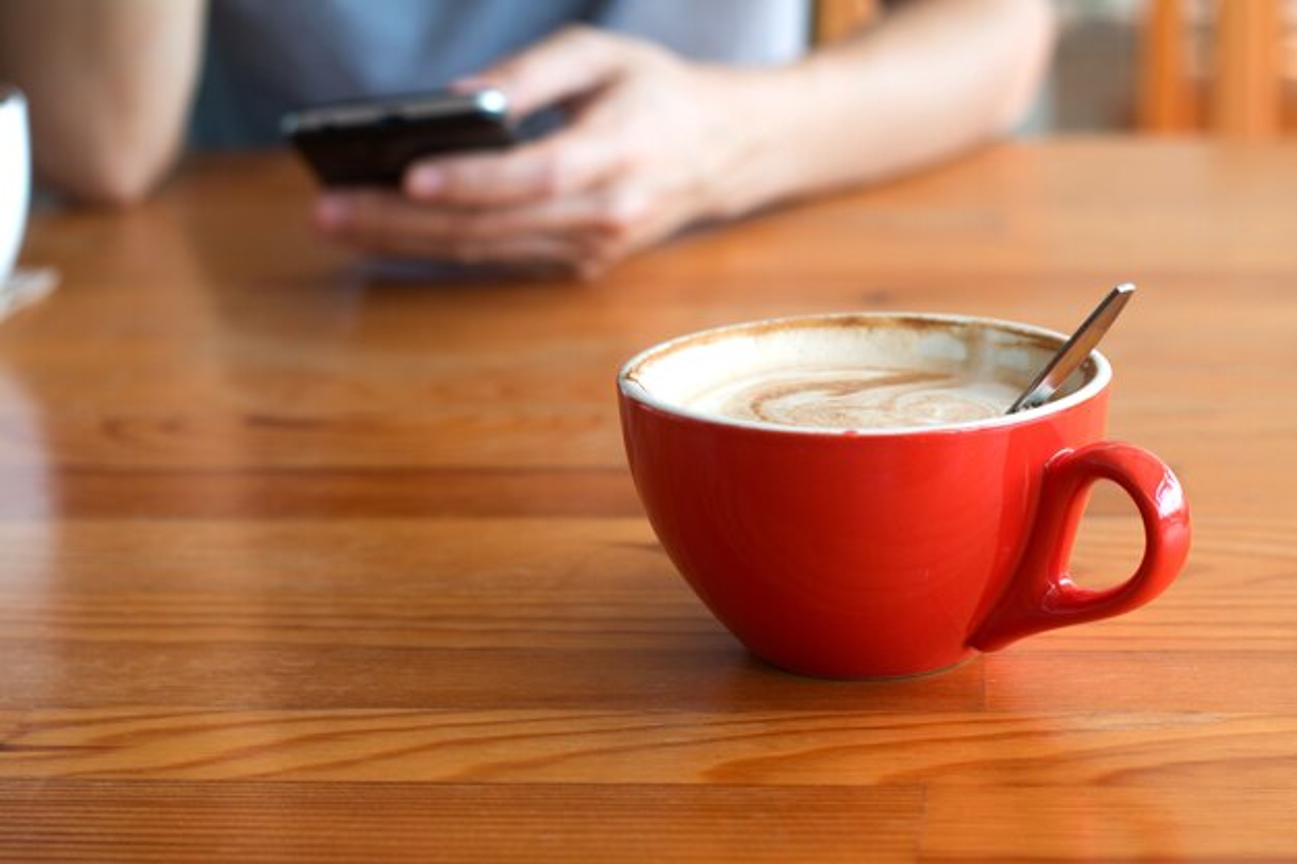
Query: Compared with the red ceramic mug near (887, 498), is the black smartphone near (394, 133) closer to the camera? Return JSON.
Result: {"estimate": false}
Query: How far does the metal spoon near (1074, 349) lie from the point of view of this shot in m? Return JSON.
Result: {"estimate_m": 0.613}
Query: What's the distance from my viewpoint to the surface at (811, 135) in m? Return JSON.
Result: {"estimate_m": 1.171}
